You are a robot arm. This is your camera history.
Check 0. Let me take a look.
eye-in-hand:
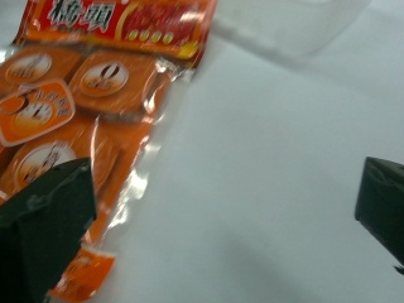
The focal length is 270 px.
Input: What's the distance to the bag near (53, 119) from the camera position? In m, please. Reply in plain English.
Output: Seen from the camera, the bag near (53, 119) lies at a depth of 0.181 metres.
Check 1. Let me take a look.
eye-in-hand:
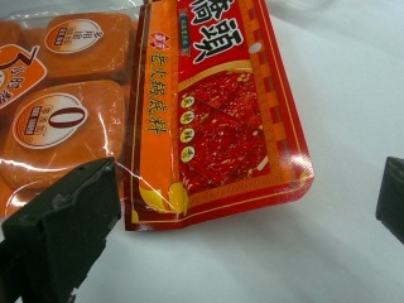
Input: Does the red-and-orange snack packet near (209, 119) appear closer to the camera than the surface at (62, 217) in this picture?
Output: no
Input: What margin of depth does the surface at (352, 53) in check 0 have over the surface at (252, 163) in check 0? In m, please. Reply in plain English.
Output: The range offset of the surface at (352, 53) in check 0 beyond the surface at (252, 163) in check 0 is 0.059 metres.
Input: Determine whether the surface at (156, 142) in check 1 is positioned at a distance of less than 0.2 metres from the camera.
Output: yes
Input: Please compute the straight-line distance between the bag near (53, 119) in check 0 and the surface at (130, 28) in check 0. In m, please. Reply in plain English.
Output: The direct distance between the bag near (53, 119) in check 0 and the surface at (130, 28) in check 0 works out to 0.122 metres.
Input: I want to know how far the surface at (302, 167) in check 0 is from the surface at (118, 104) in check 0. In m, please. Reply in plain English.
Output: Measured point to point, the surface at (302, 167) in check 0 and the surface at (118, 104) in check 0 are 0.133 metres apart.
